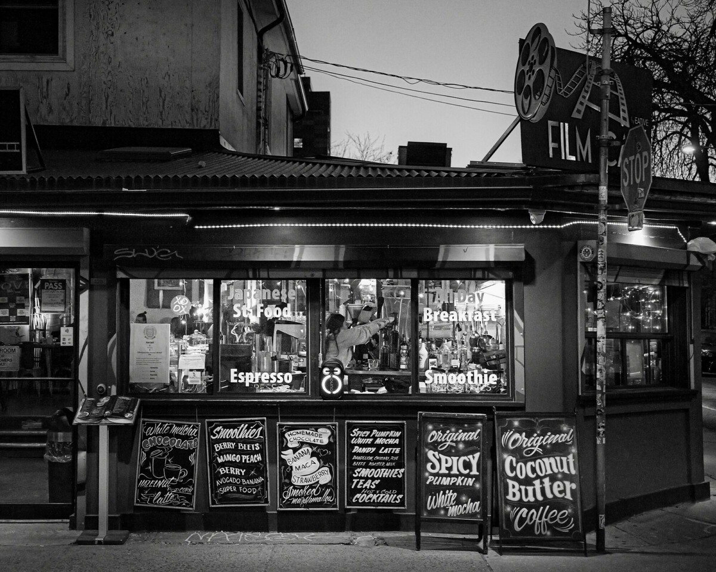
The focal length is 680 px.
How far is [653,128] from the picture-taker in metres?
16.8

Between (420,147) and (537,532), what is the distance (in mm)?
5432

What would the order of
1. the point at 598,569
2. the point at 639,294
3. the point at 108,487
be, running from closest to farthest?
the point at 598,569 → the point at 108,487 → the point at 639,294

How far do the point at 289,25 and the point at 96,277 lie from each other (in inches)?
335

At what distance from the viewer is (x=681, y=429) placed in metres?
8.01

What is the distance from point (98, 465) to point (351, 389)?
2.64 metres

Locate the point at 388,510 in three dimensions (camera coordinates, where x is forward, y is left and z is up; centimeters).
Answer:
(677, -30, -225)

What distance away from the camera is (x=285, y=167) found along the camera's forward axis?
7.18 metres

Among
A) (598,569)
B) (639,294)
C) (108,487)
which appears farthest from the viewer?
(639,294)

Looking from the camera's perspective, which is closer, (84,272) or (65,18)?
(84,272)

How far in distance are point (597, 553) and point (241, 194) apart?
4.69 metres

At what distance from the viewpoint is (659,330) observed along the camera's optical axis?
27.2 ft

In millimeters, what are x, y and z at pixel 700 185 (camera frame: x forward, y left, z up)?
(7289, -3690, 1089)

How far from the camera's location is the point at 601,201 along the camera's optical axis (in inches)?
240

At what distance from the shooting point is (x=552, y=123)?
22.6 ft

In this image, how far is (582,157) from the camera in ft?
23.2

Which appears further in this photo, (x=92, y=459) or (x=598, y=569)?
(x=92, y=459)

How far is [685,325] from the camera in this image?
8.19m

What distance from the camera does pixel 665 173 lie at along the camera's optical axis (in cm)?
1664

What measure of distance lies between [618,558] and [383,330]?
10.0 ft

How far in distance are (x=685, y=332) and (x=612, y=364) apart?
1186mm

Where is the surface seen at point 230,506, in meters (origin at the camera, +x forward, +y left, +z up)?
(6.79, 1.28, -2.21)

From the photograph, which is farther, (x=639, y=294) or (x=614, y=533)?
(x=639, y=294)
